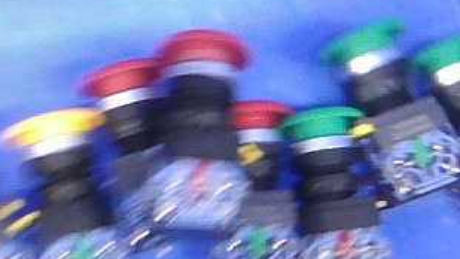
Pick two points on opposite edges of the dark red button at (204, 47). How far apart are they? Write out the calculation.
Physical span ≈ 3.4 cm
Edge pixels: (161, 46), (249, 50)
Span in the image = sqrt((249 - 161)^2 + (50 - 46)^2) = 88 px
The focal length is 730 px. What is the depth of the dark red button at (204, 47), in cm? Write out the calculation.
Depth = focal length * physical span / span in the image = 730 * 3.4 / 88 = 28.2 cm
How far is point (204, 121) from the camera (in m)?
0.274
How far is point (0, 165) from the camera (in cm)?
31.0
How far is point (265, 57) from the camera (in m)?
0.335
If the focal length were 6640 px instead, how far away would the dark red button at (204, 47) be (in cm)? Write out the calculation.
Depth = focal length * physical span / span in the image = 6640 * 3.4 / 88 = 256.5 cm
